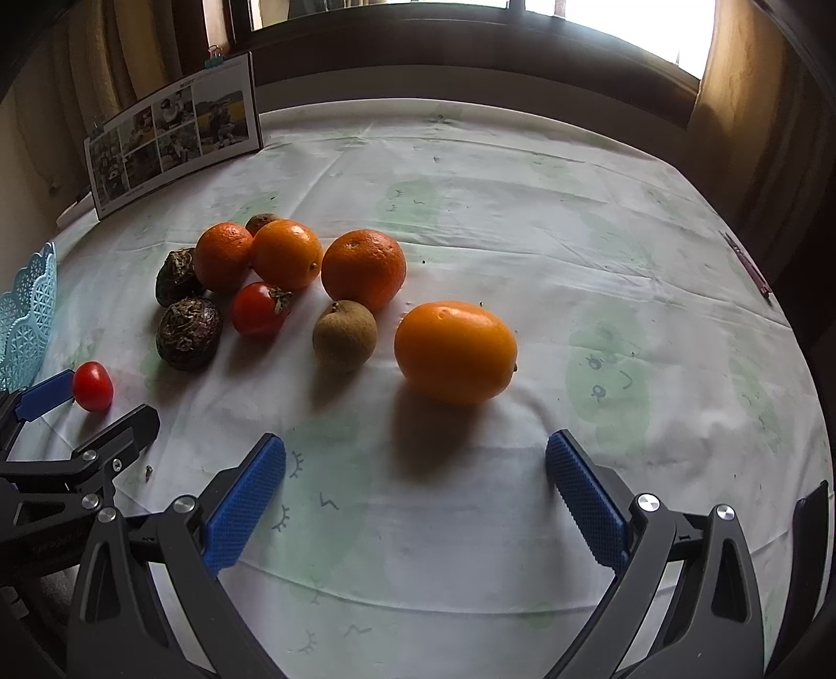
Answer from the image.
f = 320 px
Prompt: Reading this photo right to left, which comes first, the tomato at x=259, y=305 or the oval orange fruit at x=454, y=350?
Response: the oval orange fruit

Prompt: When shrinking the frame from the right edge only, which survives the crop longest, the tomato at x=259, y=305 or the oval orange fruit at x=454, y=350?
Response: the tomato

